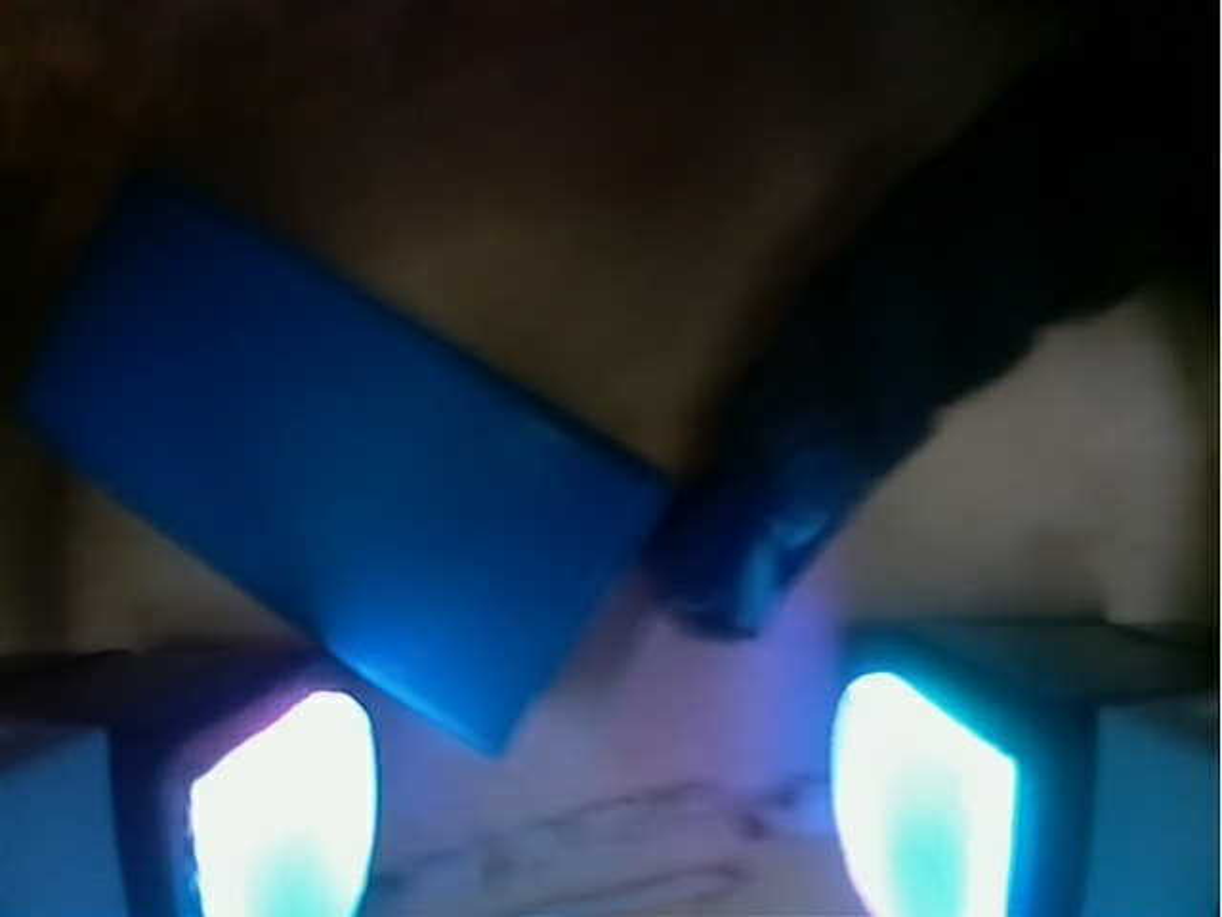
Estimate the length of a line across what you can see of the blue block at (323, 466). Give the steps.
Actual size ≈ 3.7 cm
Opposite edges: (249, 592), (410, 323)
Apparent size = √((410 - 249)² + (592 - 323)²) = 313 px
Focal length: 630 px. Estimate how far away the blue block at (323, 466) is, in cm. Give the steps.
Distance = focal length × actual size / apparent size = 630 × 3.7 / 313 = 7.4 cm
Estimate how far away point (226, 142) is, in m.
0.07
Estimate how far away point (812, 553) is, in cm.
6.5
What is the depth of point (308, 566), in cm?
7.2
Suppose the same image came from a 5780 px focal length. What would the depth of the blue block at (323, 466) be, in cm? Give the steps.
Distance = focal length × actual size / apparent size = 5780 × 3.7 / 313 = 68.3 cm
